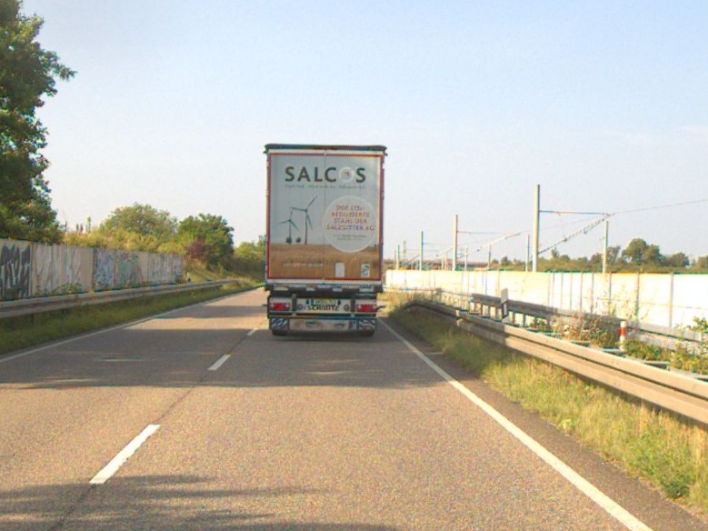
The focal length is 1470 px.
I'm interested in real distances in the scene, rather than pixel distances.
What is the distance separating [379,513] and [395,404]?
762cm

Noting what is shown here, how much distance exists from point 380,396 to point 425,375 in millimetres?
3755

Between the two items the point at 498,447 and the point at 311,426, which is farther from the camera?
the point at 311,426

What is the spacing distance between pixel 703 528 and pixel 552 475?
224cm

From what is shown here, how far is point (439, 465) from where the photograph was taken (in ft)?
38.2

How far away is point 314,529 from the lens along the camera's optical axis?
28.1ft

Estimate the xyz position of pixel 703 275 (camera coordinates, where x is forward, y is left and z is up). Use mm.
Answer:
(44346, -10529, -296)

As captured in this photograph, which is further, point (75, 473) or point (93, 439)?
point (93, 439)

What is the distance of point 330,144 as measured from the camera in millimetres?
30814

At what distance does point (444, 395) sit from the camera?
1821 centimetres

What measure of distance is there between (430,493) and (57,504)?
256 centimetres

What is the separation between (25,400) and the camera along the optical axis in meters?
16.5

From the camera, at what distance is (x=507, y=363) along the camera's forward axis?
22.3m

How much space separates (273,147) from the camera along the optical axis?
3073cm

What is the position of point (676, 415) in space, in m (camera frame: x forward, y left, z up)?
(13.77, -3.02, -1.33)

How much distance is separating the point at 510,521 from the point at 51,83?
941 inches

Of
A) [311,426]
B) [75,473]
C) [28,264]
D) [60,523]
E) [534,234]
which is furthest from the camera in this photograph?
[534,234]

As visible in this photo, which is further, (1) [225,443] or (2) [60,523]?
(1) [225,443]

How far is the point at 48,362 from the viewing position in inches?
924

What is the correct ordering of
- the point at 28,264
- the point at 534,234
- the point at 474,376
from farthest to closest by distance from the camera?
the point at 534,234, the point at 28,264, the point at 474,376

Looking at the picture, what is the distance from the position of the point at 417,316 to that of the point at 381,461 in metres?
28.9

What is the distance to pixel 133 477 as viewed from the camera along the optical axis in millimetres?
10592

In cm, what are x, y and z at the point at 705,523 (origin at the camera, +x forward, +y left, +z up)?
(892, -213, -149)
